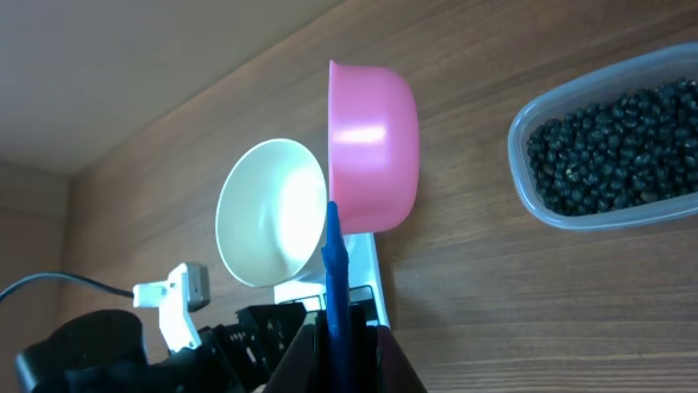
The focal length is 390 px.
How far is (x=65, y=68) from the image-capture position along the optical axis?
0.63 metres

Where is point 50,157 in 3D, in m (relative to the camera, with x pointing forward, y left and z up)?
(0.881, 0.689, 0.089)

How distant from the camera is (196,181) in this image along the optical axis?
2.239ft

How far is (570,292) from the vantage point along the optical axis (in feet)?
1.13

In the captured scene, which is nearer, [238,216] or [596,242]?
[596,242]

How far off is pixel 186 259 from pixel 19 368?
436mm

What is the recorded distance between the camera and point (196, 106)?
0.73 metres

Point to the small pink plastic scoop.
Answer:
(373, 144)

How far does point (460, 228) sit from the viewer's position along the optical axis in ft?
1.35

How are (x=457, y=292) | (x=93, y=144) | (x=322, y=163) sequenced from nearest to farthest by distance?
(x=457, y=292), (x=322, y=163), (x=93, y=144)

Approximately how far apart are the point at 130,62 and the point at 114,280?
43.0 cm

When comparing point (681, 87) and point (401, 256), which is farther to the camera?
point (401, 256)

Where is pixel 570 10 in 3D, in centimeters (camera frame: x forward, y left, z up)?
(39.4, -22.6, 19.0)

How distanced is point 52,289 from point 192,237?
19.90 inches

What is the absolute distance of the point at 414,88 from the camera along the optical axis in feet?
1.56

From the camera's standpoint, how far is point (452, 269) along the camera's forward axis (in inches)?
16.01

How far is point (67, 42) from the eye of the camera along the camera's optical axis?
580 millimetres

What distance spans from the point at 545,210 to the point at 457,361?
0.18 m
